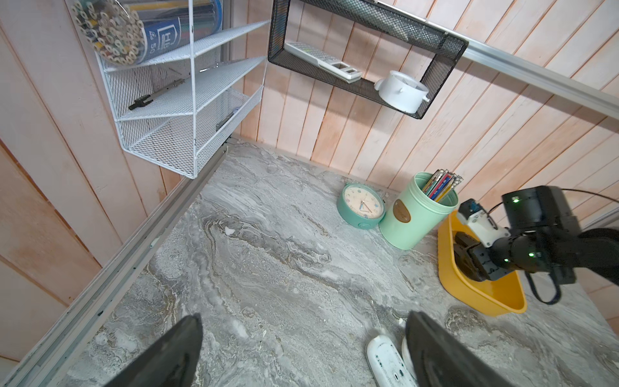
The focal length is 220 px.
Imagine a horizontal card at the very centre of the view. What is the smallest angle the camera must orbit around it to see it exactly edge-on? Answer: Approximately 44°.
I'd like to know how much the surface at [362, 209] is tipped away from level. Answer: Approximately 7°.
